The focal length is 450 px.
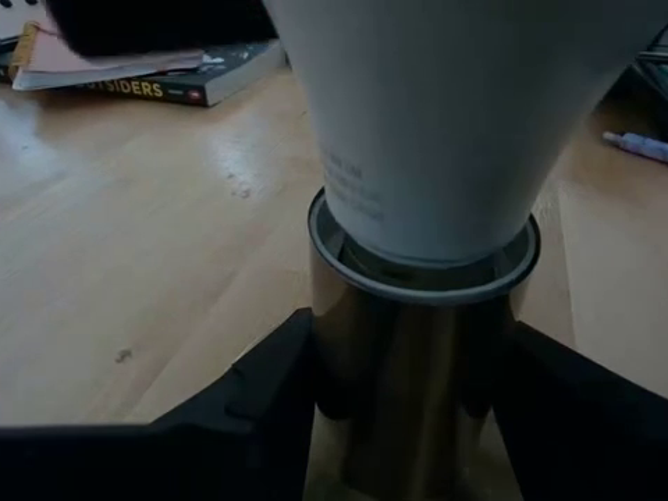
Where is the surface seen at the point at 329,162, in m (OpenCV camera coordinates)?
(-0.001, -0.013, 0.065)

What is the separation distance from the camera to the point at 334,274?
0.07m

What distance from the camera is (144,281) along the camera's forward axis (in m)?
0.18

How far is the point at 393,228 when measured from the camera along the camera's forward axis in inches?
2.54

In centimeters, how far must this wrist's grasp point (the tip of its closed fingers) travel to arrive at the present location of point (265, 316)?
6.9

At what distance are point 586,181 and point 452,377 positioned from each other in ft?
0.71

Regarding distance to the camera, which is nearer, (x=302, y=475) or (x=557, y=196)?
(x=302, y=475)

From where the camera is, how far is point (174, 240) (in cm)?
20.3

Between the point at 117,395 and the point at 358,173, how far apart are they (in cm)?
11.8

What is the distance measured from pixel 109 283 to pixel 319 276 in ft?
0.44

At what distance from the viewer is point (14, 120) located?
31.6 cm

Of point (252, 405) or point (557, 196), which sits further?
point (557, 196)

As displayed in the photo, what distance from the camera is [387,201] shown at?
61mm

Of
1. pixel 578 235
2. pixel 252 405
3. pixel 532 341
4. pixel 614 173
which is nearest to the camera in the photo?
pixel 252 405

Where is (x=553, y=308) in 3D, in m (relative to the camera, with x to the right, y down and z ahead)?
(0.085, 0.022, 0.170)

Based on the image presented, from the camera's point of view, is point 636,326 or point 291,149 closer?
point 636,326

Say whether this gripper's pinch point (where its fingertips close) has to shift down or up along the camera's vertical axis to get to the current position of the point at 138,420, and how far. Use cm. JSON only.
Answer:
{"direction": "down", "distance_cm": 3.0}

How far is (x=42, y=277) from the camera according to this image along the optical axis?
0.601ft

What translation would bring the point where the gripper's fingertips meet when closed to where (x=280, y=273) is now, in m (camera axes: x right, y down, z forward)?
(-0.038, -0.010, 0.075)

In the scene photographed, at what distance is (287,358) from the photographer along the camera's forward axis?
79 millimetres

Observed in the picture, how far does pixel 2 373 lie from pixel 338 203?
0.456 ft

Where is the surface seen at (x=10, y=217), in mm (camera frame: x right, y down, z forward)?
(-151, -15, 218)

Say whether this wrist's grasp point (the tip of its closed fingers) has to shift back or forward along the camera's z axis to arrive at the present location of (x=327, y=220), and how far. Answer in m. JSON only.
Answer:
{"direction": "back", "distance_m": 0.029}

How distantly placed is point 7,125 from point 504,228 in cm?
35.0

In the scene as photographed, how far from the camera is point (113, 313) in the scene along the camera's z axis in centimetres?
16.7

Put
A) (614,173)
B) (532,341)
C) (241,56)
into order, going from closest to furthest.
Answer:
(532,341), (614,173), (241,56)

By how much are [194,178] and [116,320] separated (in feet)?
0.34
